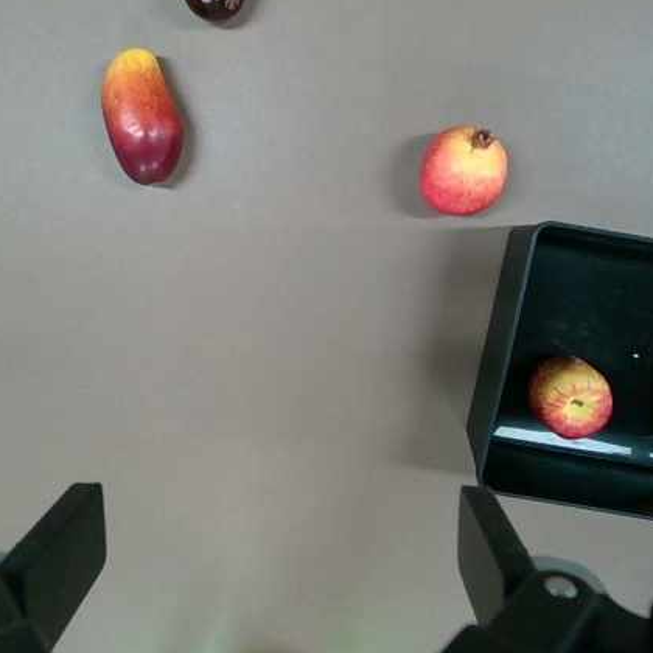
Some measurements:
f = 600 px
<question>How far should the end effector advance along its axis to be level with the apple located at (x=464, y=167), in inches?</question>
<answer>14.1 in</answer>
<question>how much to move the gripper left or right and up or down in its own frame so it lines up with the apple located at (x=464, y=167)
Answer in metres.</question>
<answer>0.132 m right, 0.135 m up</answer>
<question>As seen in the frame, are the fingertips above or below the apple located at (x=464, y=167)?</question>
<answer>below</answer>
